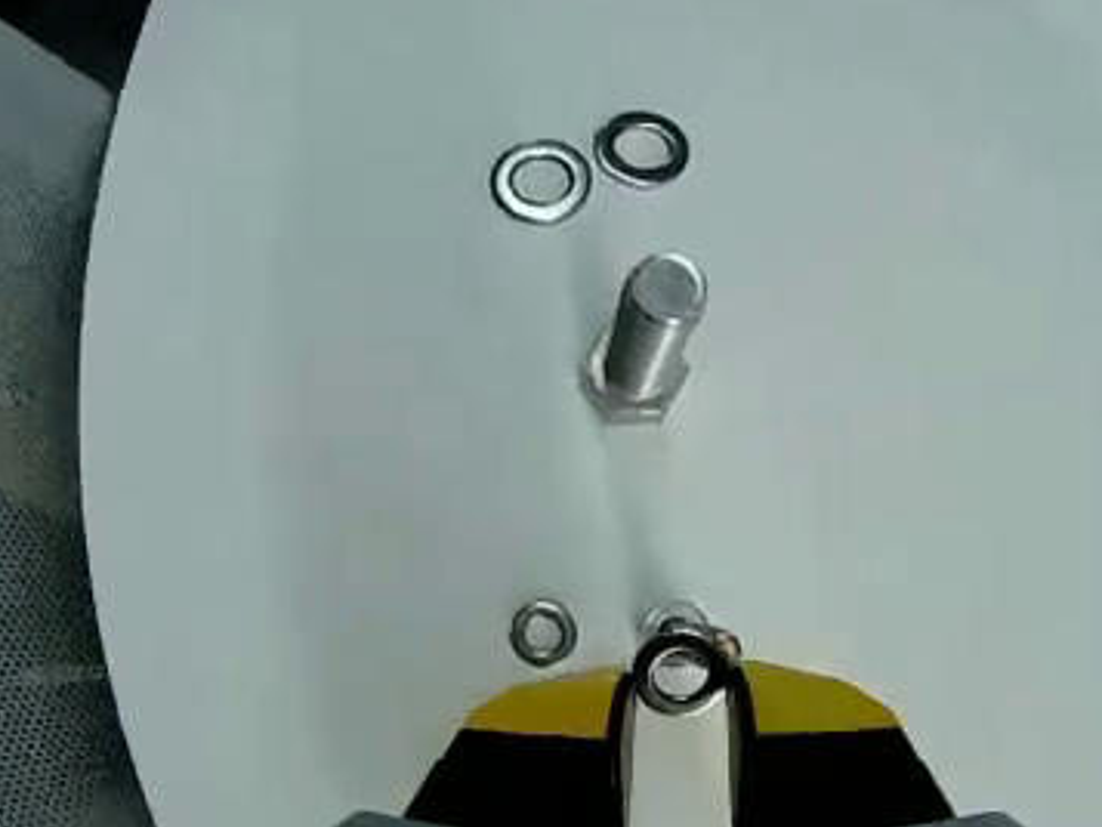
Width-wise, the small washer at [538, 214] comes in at 35 millimetres.
